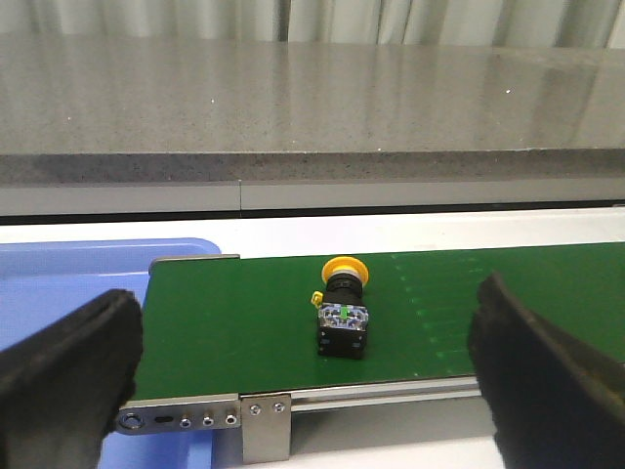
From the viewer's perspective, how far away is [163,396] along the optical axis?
314 mm

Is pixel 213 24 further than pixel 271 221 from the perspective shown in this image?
Yes

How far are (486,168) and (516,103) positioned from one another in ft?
0.76

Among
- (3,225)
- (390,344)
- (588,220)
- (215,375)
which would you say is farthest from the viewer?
(588,220)

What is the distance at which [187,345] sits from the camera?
352 millimetres

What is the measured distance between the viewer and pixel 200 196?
60.8 centimetres

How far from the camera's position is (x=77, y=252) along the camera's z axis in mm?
509

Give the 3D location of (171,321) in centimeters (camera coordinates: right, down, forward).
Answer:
(-11.0, 8.5, 37.3)

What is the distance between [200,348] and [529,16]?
1146 mm

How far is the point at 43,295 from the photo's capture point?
0.49m

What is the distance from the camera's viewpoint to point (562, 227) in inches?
25.29

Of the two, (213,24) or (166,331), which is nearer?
(166,331)

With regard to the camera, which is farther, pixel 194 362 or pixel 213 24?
pixel 213 24

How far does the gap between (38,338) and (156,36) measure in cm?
114.5

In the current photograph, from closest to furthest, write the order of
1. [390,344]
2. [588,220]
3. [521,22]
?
[390,344] → [588,220] → [521,22]

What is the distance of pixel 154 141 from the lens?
1.960 ft

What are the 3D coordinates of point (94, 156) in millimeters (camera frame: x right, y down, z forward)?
(-255, -65, 560)

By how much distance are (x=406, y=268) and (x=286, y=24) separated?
2.651 feet

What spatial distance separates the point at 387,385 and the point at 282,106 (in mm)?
509

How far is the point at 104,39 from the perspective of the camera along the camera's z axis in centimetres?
105.9

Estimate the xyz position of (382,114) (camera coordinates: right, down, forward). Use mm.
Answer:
(104, -148, 725)

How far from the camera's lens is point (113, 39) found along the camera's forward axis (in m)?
1.06

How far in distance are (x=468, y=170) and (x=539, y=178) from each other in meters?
0.11
